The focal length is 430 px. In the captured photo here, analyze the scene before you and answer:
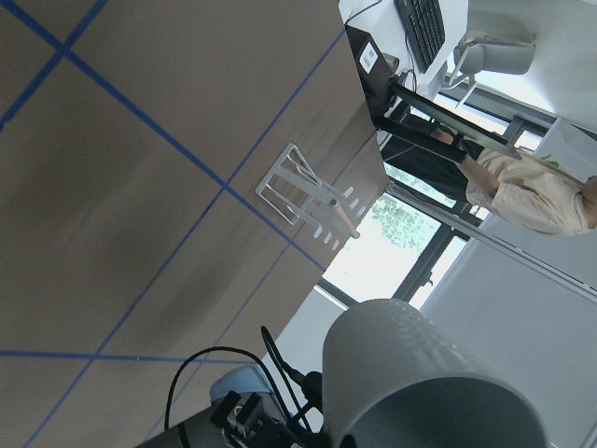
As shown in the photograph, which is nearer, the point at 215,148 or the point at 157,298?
the point at 215,148

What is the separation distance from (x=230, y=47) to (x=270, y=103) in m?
0.142

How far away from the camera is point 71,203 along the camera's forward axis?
1.780 ft

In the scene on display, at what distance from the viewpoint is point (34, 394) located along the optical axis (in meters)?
0.652

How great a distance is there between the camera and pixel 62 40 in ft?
1.423

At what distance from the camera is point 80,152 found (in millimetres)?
514

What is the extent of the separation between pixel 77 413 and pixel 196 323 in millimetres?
265

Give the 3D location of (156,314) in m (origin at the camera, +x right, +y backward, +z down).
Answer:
(-0.263, -0.800, 0.161)

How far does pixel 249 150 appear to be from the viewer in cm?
76.9

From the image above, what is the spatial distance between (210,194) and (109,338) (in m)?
0.293

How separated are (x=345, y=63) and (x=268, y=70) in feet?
0.729

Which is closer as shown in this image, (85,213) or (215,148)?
(85,213)

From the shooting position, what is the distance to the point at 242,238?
886mm

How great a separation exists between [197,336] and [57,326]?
1.171ft

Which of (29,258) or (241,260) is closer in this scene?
(29,258)

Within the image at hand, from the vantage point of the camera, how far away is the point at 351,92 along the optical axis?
0.933 m

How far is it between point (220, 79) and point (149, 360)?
21.86 inches

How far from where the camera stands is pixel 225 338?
105.1 centimetres

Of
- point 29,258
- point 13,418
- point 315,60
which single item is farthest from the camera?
point 315,60

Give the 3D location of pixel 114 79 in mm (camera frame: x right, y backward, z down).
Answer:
(-214, -502, -170)

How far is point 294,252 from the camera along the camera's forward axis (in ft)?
3.574

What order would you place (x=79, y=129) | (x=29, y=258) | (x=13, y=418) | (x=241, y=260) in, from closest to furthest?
(x=79, y=129), (x=29, y=258), (x=13, y=418), (x=241, y=260)

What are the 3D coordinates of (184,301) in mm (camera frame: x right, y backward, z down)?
(-224, -846, 145)
